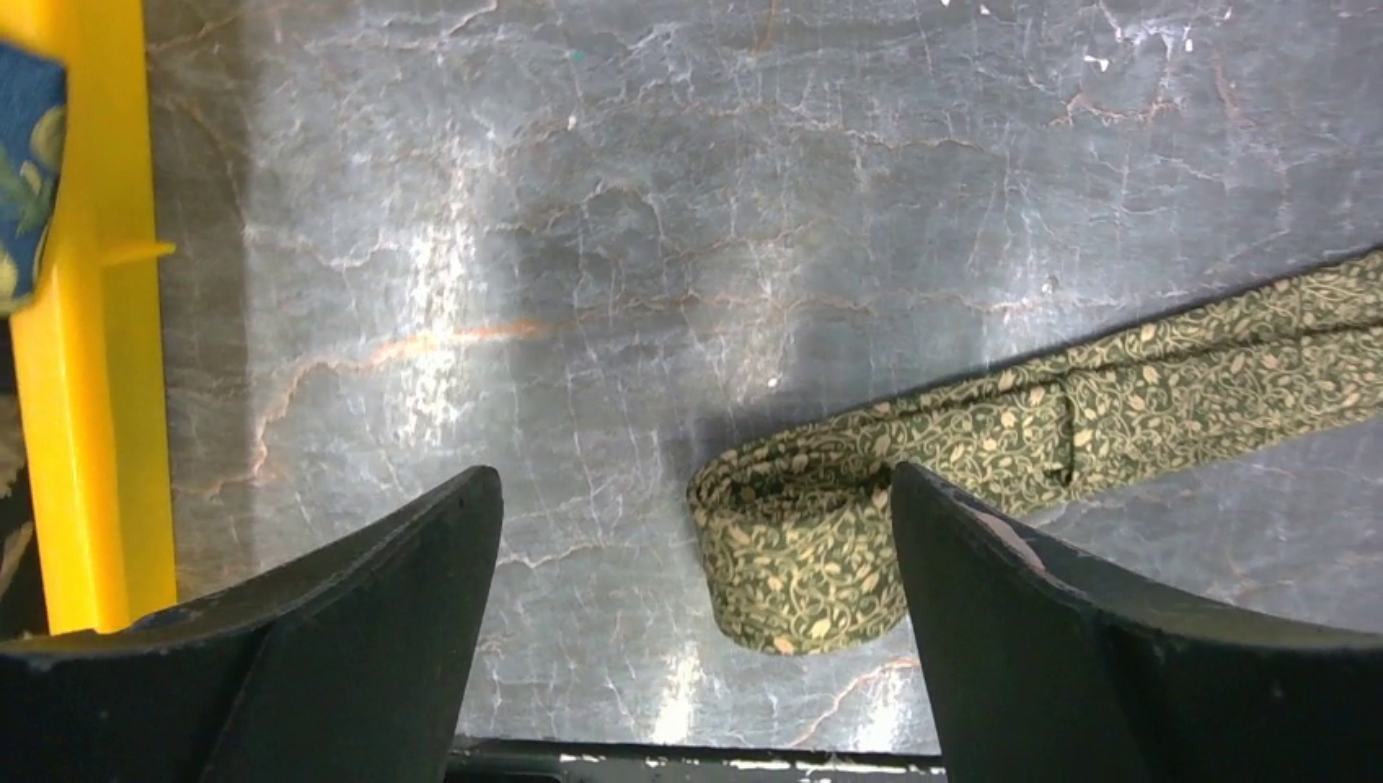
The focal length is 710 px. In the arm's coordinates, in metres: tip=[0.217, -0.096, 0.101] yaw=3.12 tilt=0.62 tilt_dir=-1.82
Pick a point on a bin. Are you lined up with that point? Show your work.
Bin: at (98, 327)
Where the gripper would land if it went straight down: (651, 370)
Gap right in the picture ≈ -0.129 m
Gap up in the picture ≈ 0.031 m
Picture right, in the arm's axes = (cos(yaw), sin(yaw)) = (cos(3.12), sin(3.12)) = (-1.000, 0.022)
Picture up, in the arm's axes = (-sin(yaw), cos(yaw)) = (-0.022, -1.000)
Move = gap right · picture right + gap up · picture up = -0.129 · (-1.000, 0.022) + 0.031 · (-0.022, -1.000) = (0.128, -0.034) m
New position = tip + move = (0.217, -0.096) + (0.128, -0.034) = (0.345, -0.130) m
Length of the move = √(0.128² + (-0.034)²) = 0.132 m
Lined up (within 0.02 m)? 0.132 ≥ 0.02, so no
